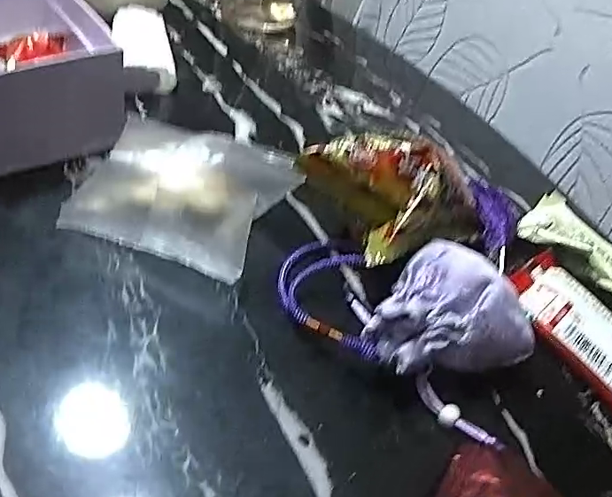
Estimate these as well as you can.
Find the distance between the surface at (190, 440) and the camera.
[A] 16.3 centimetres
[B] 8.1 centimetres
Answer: A
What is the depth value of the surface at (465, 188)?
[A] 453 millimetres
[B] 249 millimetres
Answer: B
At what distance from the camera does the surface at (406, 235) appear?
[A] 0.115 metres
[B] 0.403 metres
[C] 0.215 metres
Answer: C
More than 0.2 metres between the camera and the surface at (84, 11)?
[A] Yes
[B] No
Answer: A
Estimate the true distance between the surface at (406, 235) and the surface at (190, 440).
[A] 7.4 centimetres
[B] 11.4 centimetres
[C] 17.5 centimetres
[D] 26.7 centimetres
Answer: B
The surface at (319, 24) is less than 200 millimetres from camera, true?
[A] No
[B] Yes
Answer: A
